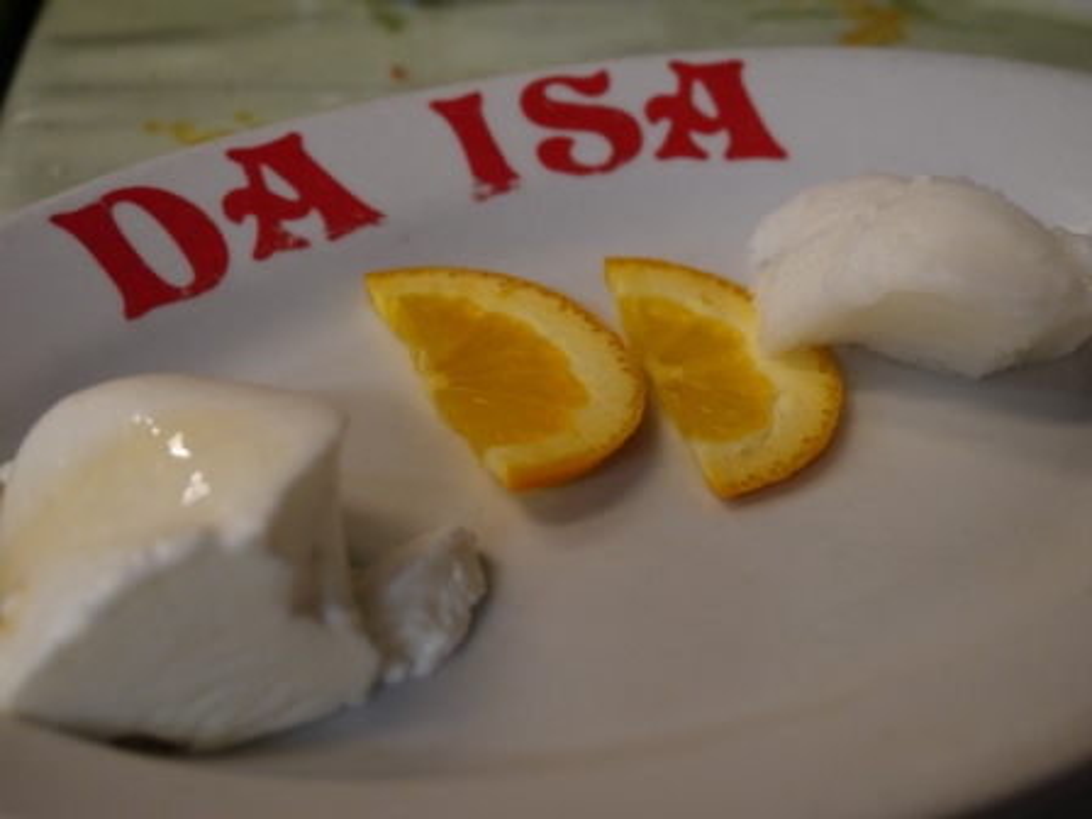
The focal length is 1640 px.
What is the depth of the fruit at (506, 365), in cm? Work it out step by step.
Opposite edges: (423, 267), (562, 482)
True size ≈ 5.2 cm
Size in the image = sqrt((562 - 423)^2 + (482 - 267)^2) = 256 px
Depth = focal length * true size / size in the image = 1640 * 5.2 / 256 = 33.3 cm
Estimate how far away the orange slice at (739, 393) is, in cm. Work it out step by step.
Opposite edges: (640, 258), (777, 483)
True size ≈ 5.4 cm
Size in the image = sqrt((777 - 640)^2 + (483 - 258)^2) = 263 px
Depth = focal length * true size / size in the image = 1640 * 5.4 / 263 = 33.7 cm
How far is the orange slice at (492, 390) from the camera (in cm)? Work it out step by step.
Opposite edges: (430, 267), (562, 482)
True size ≈ 5.1 cm
Size in the image = sqrt((562 - 430)^2 + (482 - 267)^2) = 252 px
Depth = focal length * true size / size in the image = 1640 * 5.1 / 252 = 33.2 cm
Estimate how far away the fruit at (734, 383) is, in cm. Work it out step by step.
Opposite edges: (613, 257), (754, 490)
True size ≈ 5.6 cm
Size in the image = sqrt((754 - 613)^2 + (490 - 257)^2) = 272 px
Depth = focal length * true size / size in the image = 1640 * 5.6 / 272 = 33.8 cm
